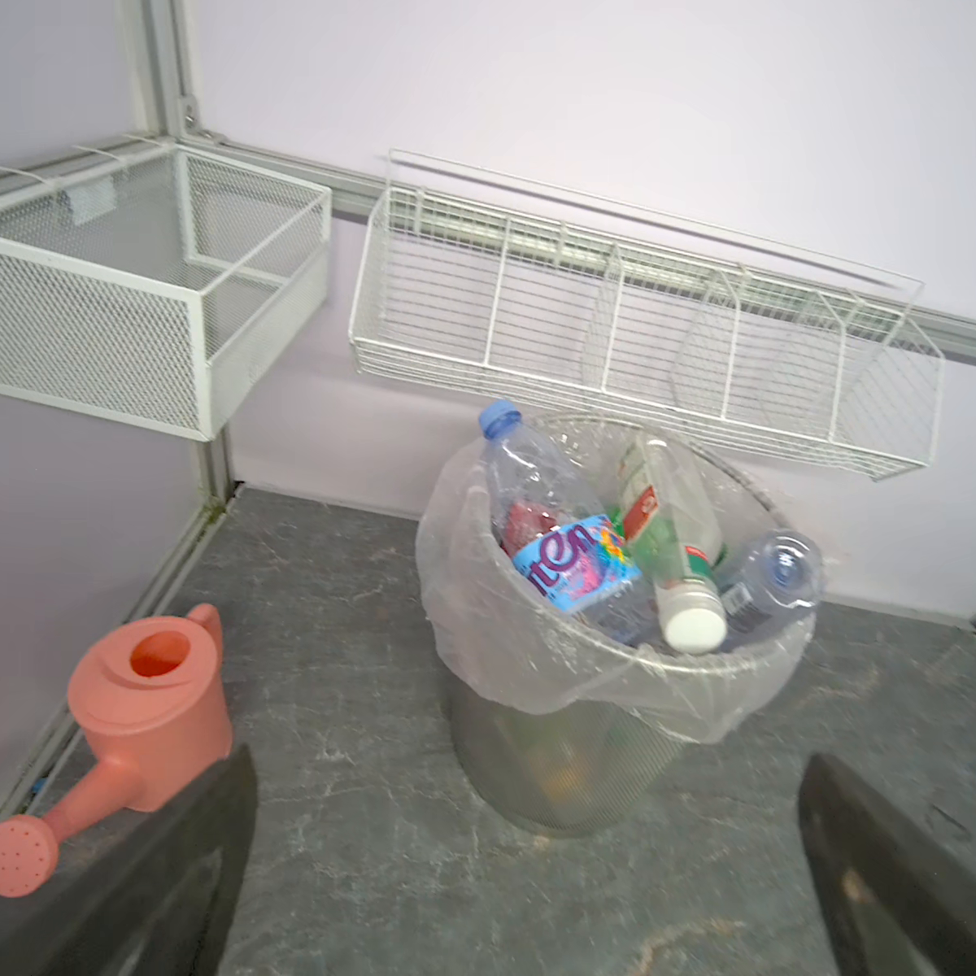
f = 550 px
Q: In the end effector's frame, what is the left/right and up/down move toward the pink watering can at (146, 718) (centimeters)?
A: 25.7 centimeters left; 22.8 centimeters down.
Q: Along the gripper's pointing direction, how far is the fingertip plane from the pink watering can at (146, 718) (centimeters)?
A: 22.0 centimeters.
